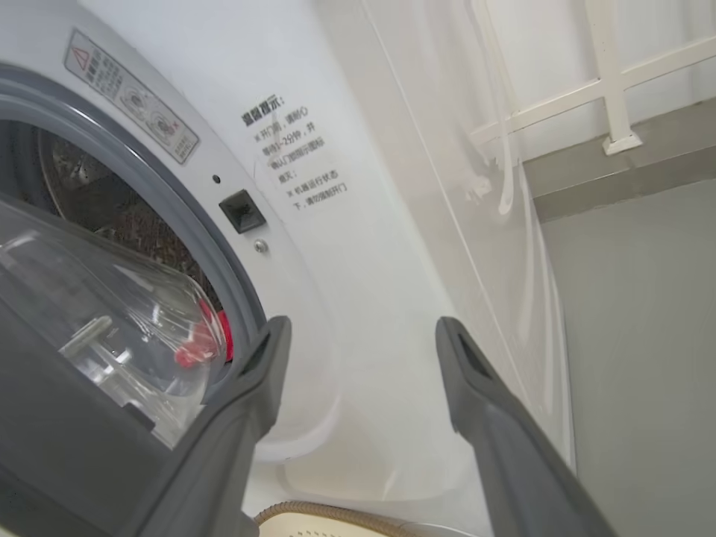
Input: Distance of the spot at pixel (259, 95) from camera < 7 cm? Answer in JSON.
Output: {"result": false}
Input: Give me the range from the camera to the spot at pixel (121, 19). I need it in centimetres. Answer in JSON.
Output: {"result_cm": 15.2}
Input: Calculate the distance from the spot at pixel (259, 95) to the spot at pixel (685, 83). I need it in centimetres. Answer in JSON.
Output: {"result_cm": 123.7}
